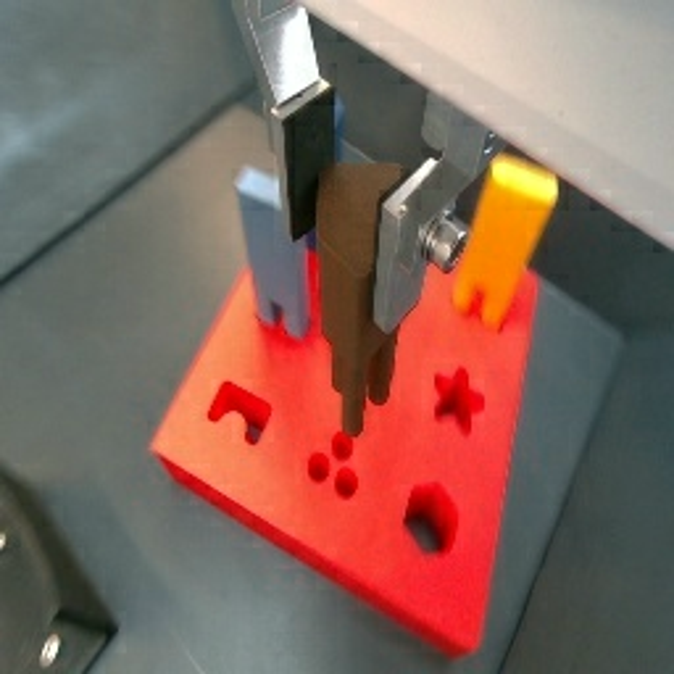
**Question:** i need the depth for the prongs at (359, 401)
Reply in plain English.
**Answer:** It's about 7.5 inches away.

**Question:** What's the distance from my viewpoint to the board at (277, 469)? Reply in plain English.
**Answer:** The depth is 10.9 inches.

**Question:** Distance from camera: which is greater, the point at (90, 448) or the point at (338, 190)? Reply in plain English.
**Answer:** It's the point at (90, 448).

**Question:** Which one is deeper in the image, the point at (438, 311) or the point at (372, 483)? Reply in plain English.
**Answer:** The point at (438, 311).

**Question:** Camera distance of the point at (114, 517)? Reply in plain English.
**Answer:** Maybe 12.3 inches.

